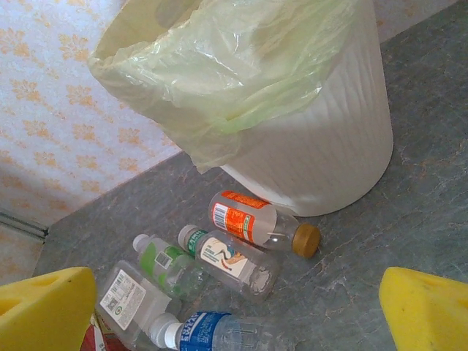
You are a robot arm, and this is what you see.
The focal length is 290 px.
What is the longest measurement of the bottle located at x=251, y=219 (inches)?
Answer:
6.3 inches.
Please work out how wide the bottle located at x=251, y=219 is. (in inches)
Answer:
Best guess: 2.2 inches.
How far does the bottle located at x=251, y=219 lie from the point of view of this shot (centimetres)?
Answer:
Its depth is about 37.3 centimetres.
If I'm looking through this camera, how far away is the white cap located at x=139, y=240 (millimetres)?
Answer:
Close to 492 millimetres.
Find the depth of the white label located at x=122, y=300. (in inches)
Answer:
The camera is 17.0 inches from the white label located at x=122, y=300.
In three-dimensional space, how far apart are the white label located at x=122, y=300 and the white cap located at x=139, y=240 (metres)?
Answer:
Estimated: 0.098 metres.
